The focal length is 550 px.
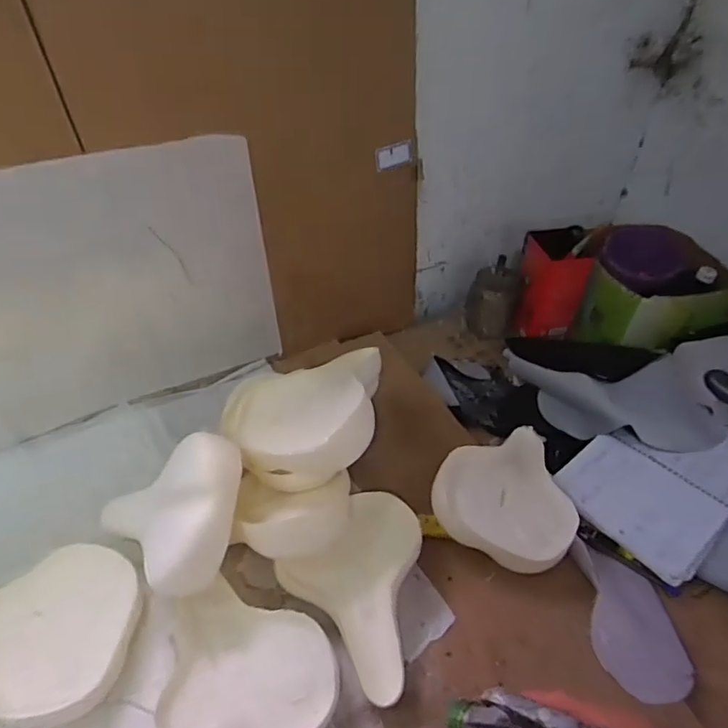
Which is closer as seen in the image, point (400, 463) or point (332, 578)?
point (332, 578)

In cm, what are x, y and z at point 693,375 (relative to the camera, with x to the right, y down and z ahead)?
(55.6, 2.0, 90.6)

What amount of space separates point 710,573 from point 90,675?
79.2 cm

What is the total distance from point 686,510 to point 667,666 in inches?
8.98

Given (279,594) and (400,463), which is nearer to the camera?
(279,594)

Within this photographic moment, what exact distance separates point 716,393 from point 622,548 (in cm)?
33.6

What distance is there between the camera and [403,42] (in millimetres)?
825

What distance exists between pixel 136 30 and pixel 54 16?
0.092m

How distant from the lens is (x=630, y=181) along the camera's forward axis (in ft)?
4.445

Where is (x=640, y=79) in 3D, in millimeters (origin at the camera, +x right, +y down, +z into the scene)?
(569, -583, 1129)

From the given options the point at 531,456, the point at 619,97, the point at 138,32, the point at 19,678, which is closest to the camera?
the point at 19,678

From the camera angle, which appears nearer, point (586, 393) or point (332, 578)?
point (332, 578)

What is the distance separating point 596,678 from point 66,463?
817mm

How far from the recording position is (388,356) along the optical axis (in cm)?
99.1

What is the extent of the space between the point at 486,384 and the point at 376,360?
0.298 m

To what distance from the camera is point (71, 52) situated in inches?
26.01

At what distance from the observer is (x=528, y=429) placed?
0.887 metres

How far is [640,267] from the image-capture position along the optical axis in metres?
1.165

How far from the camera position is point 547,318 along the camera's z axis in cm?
112.2

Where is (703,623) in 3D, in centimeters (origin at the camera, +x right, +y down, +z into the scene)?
(44.8, 34.3, 69.8)

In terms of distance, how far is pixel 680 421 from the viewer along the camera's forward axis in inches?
33.71

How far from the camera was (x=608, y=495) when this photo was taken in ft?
2.568

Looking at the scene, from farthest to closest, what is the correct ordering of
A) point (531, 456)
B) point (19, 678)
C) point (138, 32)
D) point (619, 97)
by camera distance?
point (619, 97) → point (531, 456) → point (138, 32) → point (19, 678)
